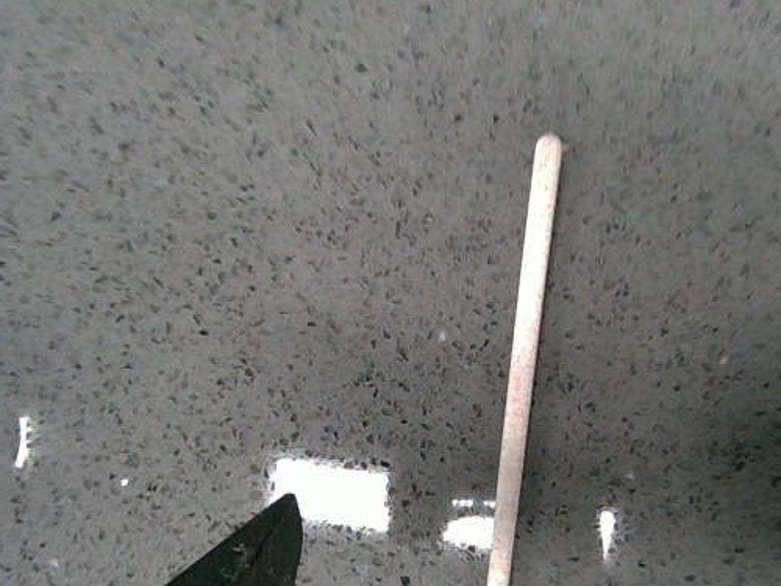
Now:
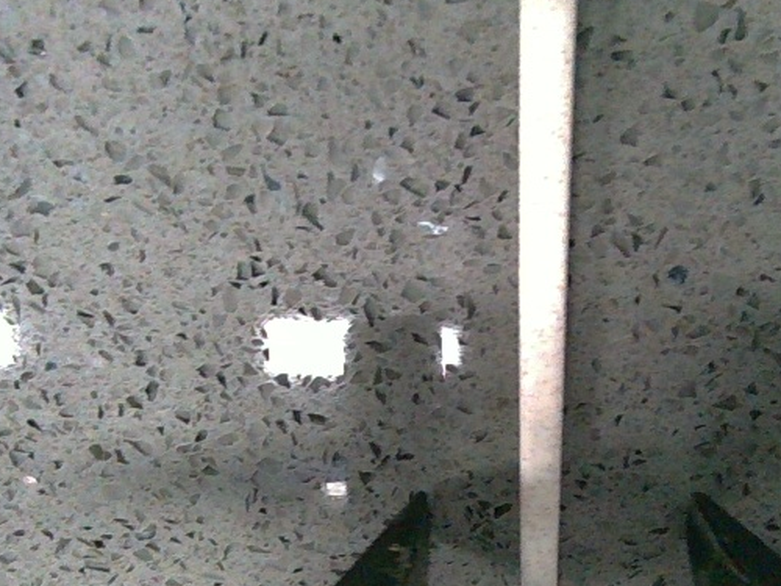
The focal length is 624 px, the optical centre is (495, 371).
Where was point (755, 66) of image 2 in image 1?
[628, 309]
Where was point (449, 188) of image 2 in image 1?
[476, 348]
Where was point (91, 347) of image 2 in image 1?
[272, 407]
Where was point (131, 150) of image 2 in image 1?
[323, 311]
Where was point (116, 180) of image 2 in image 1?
[311, 324]
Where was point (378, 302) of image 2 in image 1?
[431, 401]
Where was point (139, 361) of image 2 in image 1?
[296, 418]
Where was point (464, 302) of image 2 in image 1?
[476, 406]
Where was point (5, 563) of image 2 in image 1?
[179, 532]
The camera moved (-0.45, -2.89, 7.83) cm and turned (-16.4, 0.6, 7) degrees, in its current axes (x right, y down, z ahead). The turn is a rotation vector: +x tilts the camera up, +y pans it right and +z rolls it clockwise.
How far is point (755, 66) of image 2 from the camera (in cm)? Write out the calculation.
In image 1: (628, 309)
Lens distortion: small
Corrected for the turn = (628, 309) rotated by (16.4, -0.6, -7) degrees = (611, 102)
Parallax in x = 611 - 755 = -144 px
Pixels from centre = 611 - 495 = 116 px
Depth = (focal length * move right - pixels from centre * move ahead) / parallax = (624 * (-0.45) - 116 * 7.83) / (-144) = (-280.8 - 908.28) / (-144) = -1189.08 / (-144) = 8.3 cm
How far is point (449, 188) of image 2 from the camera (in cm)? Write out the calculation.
In image 1: (476, 348)
Lens distortion: small
Corrected for the turn = (476, 348) rotated by (16.4, -0.6, -7) degrees = (454, 166)
Parallax in y = 166 - 188 = -22 px
Pixels from centre = 166 - 371 = -205 px
Depth = (focal length * move down - pixels from centre * move ahead) / parallax = (624 * (-2.89) - (-205) * 7.83) / (-22) = (-1803.36 - (-1605.15)) / (-22) = -198.21 / (-22) = 9.0 cm
